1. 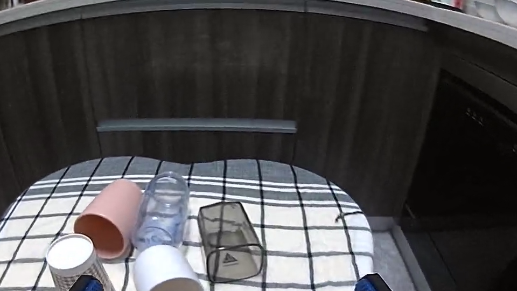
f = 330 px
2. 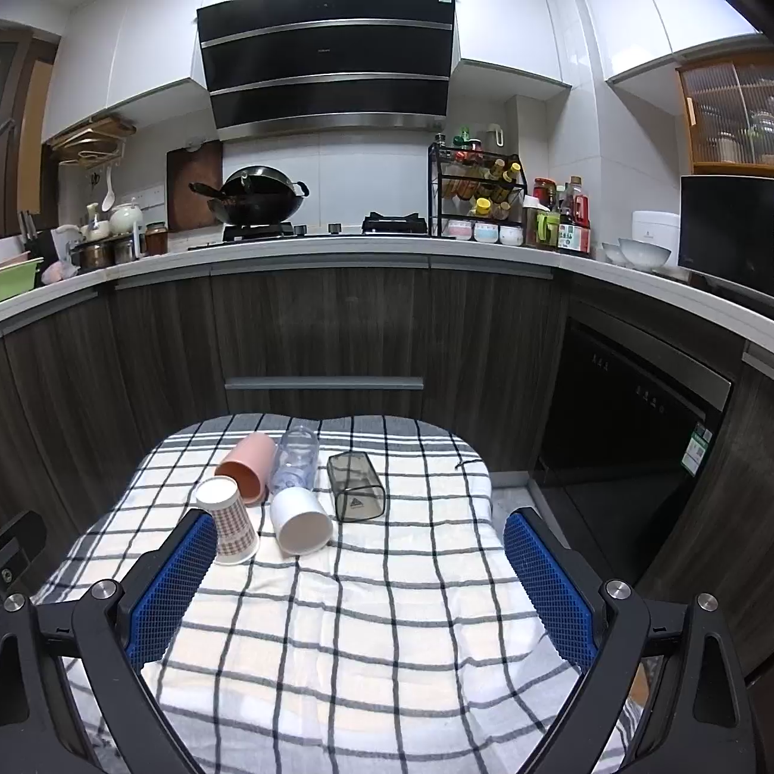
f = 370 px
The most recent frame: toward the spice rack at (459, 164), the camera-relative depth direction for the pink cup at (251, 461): farther
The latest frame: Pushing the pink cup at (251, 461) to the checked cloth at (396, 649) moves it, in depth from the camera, closer
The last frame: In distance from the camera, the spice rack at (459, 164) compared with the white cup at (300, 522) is farther.
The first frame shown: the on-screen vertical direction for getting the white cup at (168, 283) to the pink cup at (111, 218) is up
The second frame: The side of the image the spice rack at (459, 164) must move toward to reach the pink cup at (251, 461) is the left.
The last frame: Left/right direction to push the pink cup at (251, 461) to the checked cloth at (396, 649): right.
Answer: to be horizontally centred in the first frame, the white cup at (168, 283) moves right.
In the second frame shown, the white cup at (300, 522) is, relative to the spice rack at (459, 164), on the left.
